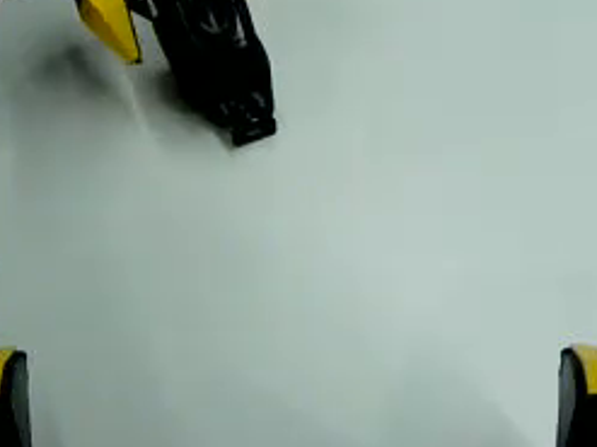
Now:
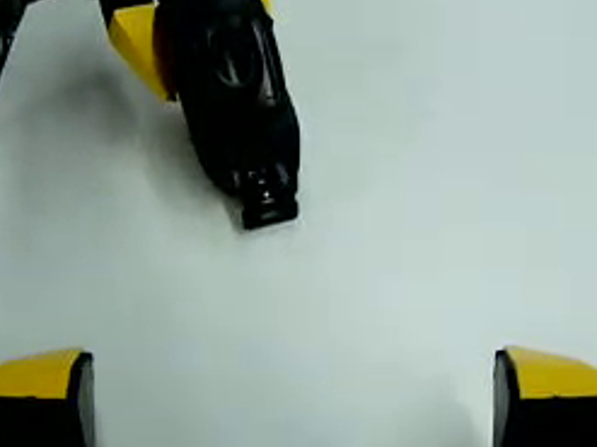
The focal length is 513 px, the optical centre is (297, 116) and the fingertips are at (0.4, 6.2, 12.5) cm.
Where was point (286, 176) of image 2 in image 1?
[263, 101]
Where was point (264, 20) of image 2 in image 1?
out of view
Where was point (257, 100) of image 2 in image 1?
[232, 42]
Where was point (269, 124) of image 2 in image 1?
[243, 62]
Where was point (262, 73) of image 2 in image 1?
[235, 20]
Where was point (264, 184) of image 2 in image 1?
[245, 109]
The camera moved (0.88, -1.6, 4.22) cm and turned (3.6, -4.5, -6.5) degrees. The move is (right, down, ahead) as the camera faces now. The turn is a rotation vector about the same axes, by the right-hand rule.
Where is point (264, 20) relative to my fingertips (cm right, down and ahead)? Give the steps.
Match in image 1: out of view, so can't triangulate
Depth by eye ~ 21.2 cm
Right of the camera = (x - centre x) * depth / focal length = (264 - 297) * 21.2 / 513 = -1.4 cm
Down from the camera = (y - centre y) * depth / focal length = (20 - 116) * 21.2 / 513 = -4.0 cm
Offset = (right, down, depth) - fingertips = (-1.4, -4.0, 21.2) - (0.4, 6.2, 12.5) = (-1.8, -10.2, 8.7) cm
If I closed now, would that point be between the fingertips? no
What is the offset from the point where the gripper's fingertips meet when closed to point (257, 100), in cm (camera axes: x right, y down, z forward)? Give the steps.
Match in image 1: (232, 42)
Lens distortion: small
Without the rotation = (232, 42) rotated by (-3.6, 4.5, 6.5) degrees = (280, 70)
Shift in y = 70 - 100 = -30 px
Pixels from centre = 70 - 116 = -46 px
Depth = (focal length * move down - pixels from centre * move ahead) / shift = (513 * (-1.6) - (-46) * 4.22) / (-30) = (-820.8 - (-194.12)) / (-30) = -626.68 / (-30) = 20.9 cm
Right of the camera = (x - centre x) * depth / focal length = (257 - 297) * 20.9 / 513 = -1.6 cm
Down from the camera = (y - centre y) * depth / focal length = (100 - 116) * 20.9 / 513 = -0.7 cm
Offset = (right, down, depth) - fingertips = (-1.6, -0.7, 20.9) - (0.4, 6.2, 12.5) = (-2.0, -6.9, 8.4) cm
If I closed now, would that point be between the fingertips? no
